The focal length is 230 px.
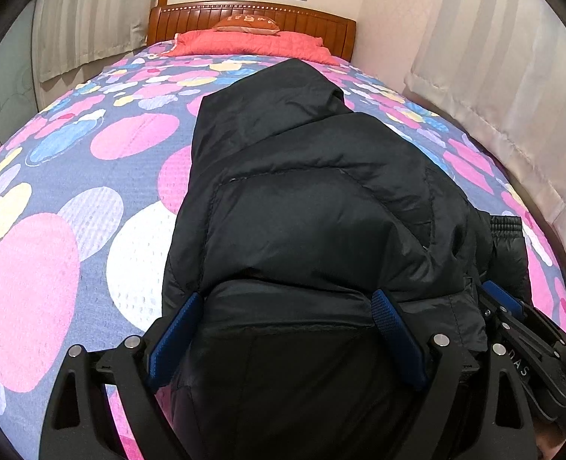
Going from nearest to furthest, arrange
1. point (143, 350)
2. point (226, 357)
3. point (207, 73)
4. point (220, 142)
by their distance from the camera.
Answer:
point (143, 350) → point (226, 357) → point (220, 142) → point (207, 73)

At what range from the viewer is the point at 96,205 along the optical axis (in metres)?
0.17

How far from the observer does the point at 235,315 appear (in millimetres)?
94

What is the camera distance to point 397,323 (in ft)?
0.25

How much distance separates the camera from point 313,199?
0.332 feet

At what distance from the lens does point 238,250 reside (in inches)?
3.91

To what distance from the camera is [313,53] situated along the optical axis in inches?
37.80

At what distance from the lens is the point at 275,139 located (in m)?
0.12

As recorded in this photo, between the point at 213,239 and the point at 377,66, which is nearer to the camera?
the point at 213,239

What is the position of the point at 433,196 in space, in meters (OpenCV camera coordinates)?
(0.080, -0.018, 0.105)

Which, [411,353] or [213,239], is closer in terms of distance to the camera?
[411,353]

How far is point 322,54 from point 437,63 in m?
0.66

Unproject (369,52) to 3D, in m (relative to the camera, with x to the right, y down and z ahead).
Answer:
(0.540, -1.127, 1.070)

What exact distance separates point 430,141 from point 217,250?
510 millimetres

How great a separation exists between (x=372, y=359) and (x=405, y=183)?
0.08 metres

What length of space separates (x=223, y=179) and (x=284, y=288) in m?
0.06

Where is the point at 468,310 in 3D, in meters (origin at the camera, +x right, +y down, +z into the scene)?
(0.106, 0.046, 0.095)

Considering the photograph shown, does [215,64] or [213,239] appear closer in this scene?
[213,239]

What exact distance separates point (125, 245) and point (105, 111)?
14.60 inches

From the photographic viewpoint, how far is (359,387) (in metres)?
0.07

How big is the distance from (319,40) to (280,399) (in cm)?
168.2

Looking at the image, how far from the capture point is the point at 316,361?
81 mm

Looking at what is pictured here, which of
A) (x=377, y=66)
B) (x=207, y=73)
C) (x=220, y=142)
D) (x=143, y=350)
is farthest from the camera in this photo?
(x=377, y=66)
